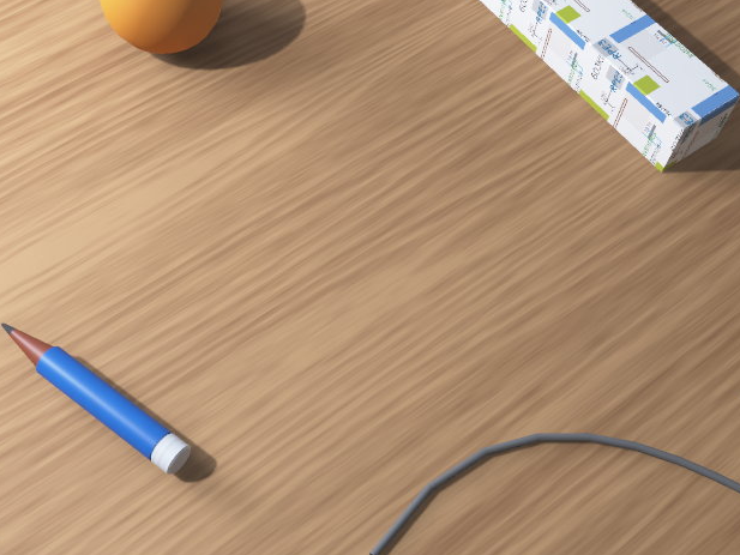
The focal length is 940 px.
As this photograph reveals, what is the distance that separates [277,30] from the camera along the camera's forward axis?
22.69 inches

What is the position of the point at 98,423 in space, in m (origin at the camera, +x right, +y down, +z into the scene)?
(-0.130, 0.070, 0.446)

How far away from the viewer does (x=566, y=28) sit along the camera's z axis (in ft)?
1.768

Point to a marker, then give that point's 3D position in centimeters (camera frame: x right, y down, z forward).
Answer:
(103, 403), at (-12.4, 5.9, 43.4)

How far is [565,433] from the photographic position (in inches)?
17.81

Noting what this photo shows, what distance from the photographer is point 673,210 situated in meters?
0.523

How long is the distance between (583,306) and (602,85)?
0.441 ft

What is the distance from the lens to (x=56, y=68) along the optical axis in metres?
0.553

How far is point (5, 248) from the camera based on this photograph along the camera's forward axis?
0.491 m

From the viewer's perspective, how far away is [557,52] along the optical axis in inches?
21.94

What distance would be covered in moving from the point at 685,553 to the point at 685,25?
1.080ft

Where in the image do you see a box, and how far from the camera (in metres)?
[591, 35], 0.533 metres

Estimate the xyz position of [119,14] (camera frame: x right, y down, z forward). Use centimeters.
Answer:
(-14.0, -14.7, 52.0)

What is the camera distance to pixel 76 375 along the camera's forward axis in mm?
440
